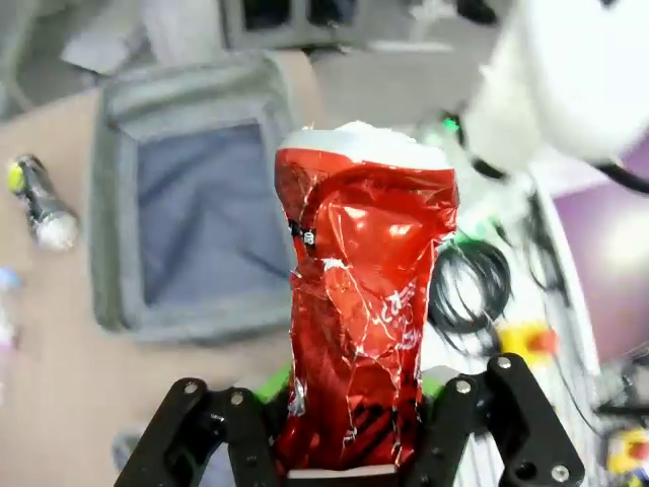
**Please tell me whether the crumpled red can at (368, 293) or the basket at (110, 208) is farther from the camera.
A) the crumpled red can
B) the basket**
B)

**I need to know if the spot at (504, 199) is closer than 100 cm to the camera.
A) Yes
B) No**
A)

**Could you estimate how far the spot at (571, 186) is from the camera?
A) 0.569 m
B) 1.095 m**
A)

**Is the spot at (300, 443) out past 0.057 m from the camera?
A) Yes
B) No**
A)

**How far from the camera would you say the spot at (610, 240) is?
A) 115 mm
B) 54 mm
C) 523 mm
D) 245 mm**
C)

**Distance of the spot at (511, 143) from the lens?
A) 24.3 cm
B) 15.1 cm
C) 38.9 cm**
C)

